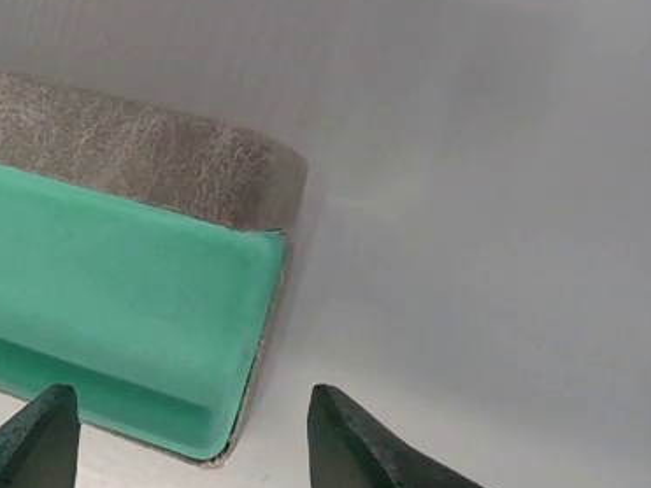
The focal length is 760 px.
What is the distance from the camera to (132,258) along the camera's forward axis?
0.685 feet

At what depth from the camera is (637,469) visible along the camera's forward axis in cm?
20.0

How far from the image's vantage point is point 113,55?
0.696ft

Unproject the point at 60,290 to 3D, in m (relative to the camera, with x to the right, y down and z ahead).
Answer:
(-0.077, 0.013, 0.210)

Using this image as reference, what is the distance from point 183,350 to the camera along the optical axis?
0.679 feet

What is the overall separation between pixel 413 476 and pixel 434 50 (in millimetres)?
136

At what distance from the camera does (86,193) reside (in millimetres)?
211

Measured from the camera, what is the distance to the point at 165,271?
20.8 centimetres

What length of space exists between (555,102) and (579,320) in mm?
55

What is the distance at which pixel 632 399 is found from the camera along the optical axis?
0.200 metres

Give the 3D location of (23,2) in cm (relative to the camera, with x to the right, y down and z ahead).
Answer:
(-8.8, -7.0, 21.5)

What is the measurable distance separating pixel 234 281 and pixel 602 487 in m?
0.108

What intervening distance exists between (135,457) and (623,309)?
0.444ft

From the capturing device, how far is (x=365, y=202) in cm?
20.6

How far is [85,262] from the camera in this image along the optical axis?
0.689 ft

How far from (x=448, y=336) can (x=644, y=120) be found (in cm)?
7.0

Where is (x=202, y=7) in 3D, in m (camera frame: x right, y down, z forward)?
(-0.035, -0.065, 0.211)

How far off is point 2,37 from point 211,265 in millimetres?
92
